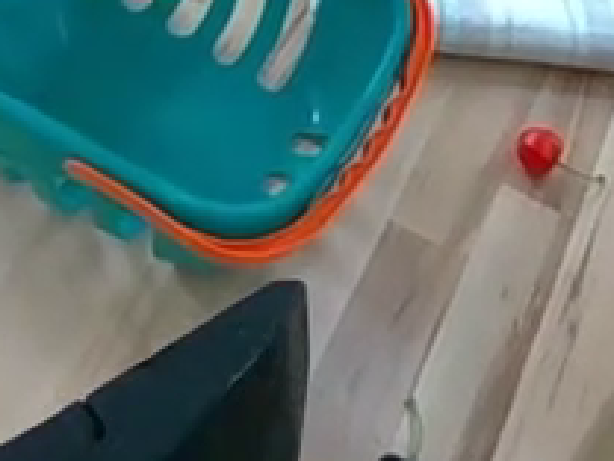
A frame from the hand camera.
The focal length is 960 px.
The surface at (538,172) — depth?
Roughly 49.2 cm.
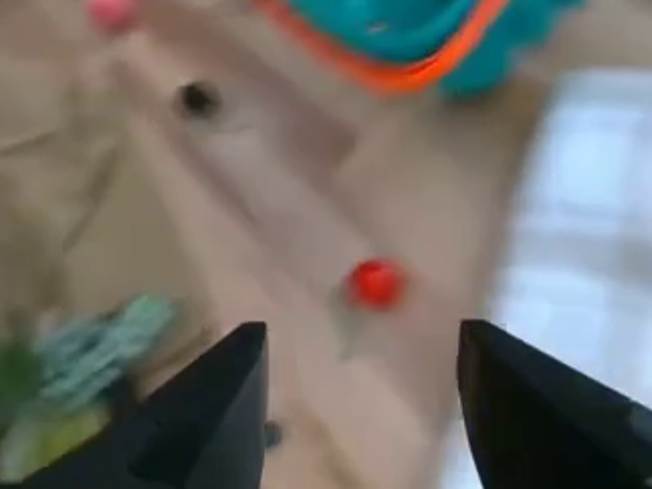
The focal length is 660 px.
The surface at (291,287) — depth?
Roughly 38.1 cm.
